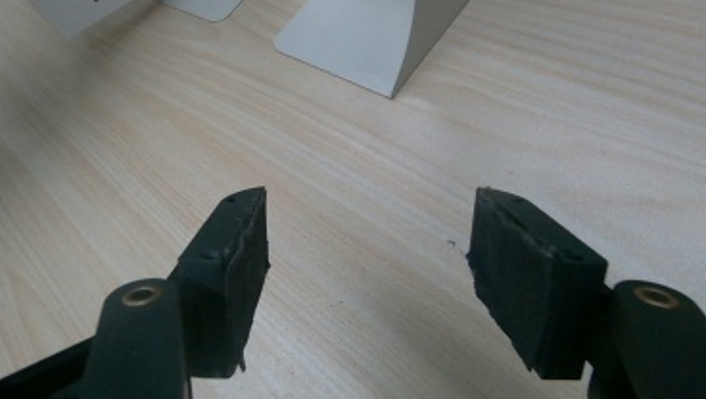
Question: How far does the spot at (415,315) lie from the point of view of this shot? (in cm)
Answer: It's about 15.1cm away.

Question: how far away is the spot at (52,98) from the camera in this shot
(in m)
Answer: I'd say 0.261m.

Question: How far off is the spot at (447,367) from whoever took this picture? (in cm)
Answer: About 14.1cm.

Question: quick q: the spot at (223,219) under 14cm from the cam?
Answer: Yep

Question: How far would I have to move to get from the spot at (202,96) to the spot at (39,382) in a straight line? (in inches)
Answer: roughly 7.4in

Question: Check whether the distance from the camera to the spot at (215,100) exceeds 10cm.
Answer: Yep

